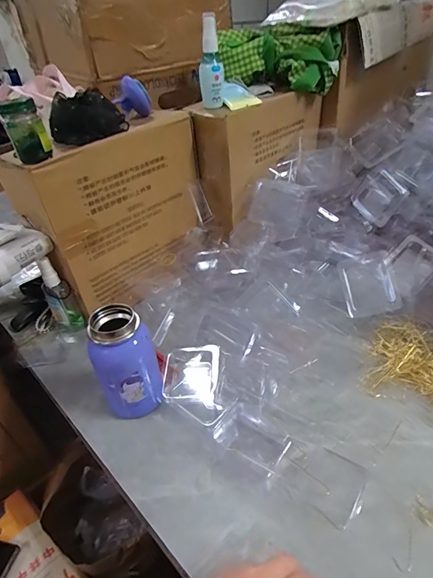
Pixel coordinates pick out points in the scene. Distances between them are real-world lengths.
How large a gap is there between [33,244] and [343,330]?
47.7 cm

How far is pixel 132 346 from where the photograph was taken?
0.400 meters

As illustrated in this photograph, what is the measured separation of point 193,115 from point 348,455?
1.808 feet

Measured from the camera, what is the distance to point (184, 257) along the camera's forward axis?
69.4 centimetres

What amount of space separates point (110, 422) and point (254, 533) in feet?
0.740

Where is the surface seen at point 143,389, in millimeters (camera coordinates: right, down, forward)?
(-88, 122, 431)

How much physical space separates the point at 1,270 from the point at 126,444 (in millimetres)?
286

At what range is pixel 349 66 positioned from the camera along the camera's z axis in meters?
0.723

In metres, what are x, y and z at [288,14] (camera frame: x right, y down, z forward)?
(0.123, -0.469, 0.668)

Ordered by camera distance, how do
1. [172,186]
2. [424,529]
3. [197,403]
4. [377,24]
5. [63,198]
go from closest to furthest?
[424,529] → [197,403] → [63,198] → [172,186] → [377,24]

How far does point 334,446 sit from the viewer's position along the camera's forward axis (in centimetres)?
41.1

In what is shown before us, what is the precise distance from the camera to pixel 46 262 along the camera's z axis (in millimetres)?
548

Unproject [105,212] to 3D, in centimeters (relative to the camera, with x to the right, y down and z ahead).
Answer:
(-16.8, -11.4, 56.2)

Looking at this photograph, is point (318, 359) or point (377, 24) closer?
point (318, 359)

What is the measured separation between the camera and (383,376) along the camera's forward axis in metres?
0.478

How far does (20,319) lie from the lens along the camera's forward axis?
0.650m

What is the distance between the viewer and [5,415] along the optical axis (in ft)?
2.040

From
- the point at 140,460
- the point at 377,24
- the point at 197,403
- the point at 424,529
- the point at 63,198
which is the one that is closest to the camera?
the point at 424,529

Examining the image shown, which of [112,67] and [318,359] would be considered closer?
[318,359]

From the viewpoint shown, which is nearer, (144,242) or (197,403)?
(197,403)

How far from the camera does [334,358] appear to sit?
519 mm

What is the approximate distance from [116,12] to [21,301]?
1.779 ft

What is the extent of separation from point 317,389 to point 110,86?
0.677 m
